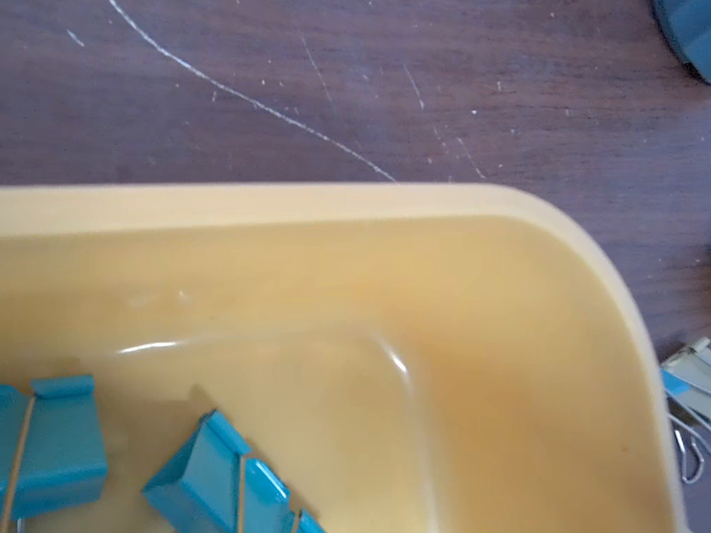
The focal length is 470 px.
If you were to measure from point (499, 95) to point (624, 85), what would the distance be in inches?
3.48

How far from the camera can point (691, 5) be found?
0.28 meters

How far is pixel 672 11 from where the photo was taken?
0.29m

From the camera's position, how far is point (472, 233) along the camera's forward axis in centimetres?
10.3

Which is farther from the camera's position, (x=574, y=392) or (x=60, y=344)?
(x=574, y=392)

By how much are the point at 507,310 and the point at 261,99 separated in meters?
0.09

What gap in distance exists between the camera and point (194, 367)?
0.392 ft

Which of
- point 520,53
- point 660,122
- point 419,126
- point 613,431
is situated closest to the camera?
point 613,431

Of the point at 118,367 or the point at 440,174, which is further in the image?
the point at 440,174

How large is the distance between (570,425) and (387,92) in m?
0.12

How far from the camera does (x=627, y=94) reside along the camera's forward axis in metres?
0.27

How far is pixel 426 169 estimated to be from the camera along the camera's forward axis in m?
0.19

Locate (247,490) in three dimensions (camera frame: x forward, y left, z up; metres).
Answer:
(0.115, 0.028, -0.055)

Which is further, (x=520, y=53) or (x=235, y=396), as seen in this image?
(x=520, y=53)

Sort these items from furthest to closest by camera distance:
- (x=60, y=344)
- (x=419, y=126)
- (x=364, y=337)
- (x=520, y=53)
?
(x=520, y=53) → (x=419, y=126) → (x=364, y=337) → (x=60, y=344)

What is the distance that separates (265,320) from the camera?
13.2 centimetres

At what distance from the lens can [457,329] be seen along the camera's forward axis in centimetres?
14.4

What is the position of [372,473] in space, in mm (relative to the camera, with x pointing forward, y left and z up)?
(149, -5, -62)

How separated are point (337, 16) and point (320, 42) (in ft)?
0.04

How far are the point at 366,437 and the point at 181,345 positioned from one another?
0.07 m

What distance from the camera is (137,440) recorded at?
107mm

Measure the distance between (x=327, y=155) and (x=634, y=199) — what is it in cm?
17.1

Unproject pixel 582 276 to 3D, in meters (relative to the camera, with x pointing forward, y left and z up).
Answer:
(0.116, -0.046, -0.003)
